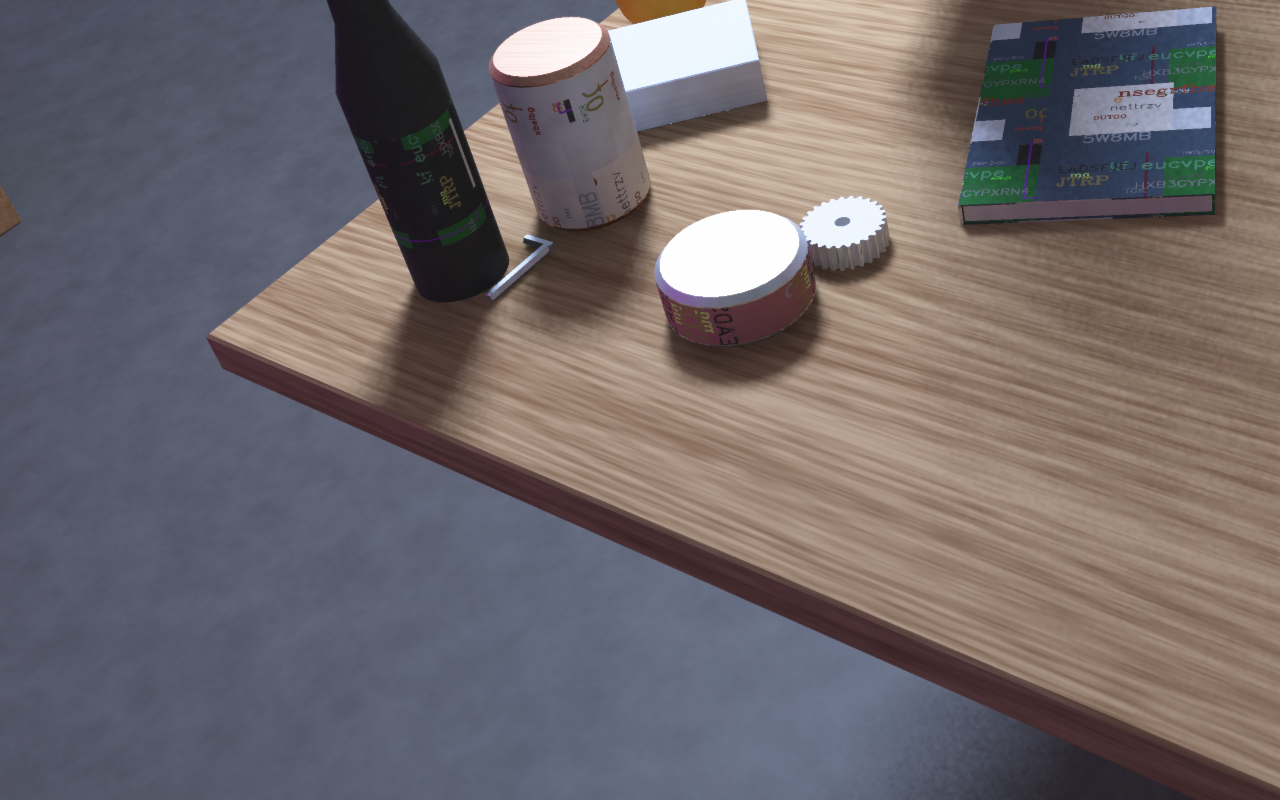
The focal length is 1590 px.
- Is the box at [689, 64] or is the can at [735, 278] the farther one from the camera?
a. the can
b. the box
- b.
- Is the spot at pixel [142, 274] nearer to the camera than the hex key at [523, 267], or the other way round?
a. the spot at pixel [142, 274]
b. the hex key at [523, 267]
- b.
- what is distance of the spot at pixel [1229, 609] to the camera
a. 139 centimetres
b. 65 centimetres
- b.
